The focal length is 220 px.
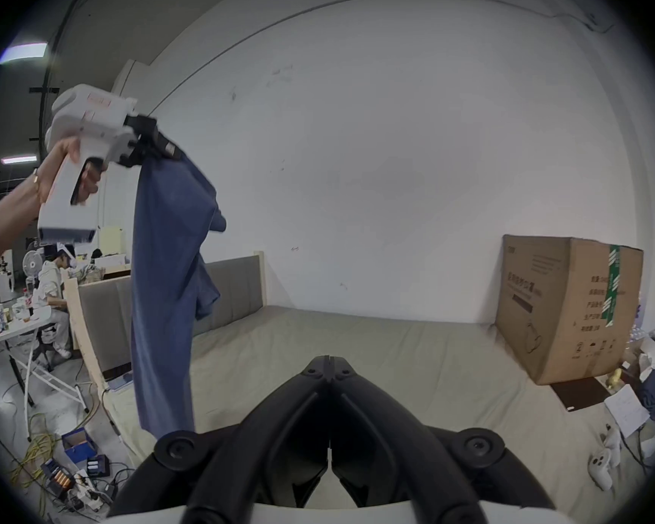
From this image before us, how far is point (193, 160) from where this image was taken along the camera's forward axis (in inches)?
68.47

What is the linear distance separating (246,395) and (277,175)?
131.7 cm

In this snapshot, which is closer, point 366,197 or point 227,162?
point 366,197

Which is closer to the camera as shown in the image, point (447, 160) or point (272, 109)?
point (447, 160)

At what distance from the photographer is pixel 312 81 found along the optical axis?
47.86 inches

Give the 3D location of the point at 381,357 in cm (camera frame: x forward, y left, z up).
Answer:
(77.2, -21.1, -37.0)

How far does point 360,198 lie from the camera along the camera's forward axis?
120.5 cm

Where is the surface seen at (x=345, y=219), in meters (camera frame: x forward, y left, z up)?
(1.254, -0.108, 0.253)

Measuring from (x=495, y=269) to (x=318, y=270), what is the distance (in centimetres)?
106.1

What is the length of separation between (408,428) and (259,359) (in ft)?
2.741

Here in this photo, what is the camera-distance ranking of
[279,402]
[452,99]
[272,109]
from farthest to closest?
[272,109]
[452,99]
[279,402]

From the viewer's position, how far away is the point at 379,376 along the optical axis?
2.124ft

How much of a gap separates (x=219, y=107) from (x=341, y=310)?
2136 mm

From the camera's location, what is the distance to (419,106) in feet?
3.264

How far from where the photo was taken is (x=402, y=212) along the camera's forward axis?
1.128 metres

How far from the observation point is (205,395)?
51.6cm

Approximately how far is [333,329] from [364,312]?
11.31 inches

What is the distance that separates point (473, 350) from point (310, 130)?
154.3 centimetres

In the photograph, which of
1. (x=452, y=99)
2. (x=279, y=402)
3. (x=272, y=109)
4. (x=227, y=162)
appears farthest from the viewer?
(x=227, y=162)

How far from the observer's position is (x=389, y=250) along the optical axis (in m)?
1.179

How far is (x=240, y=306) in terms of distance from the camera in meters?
1.258

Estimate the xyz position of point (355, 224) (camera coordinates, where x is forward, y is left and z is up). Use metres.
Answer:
(1.237, -0.160, 0.216)

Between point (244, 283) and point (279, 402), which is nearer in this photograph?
point (279, 402)
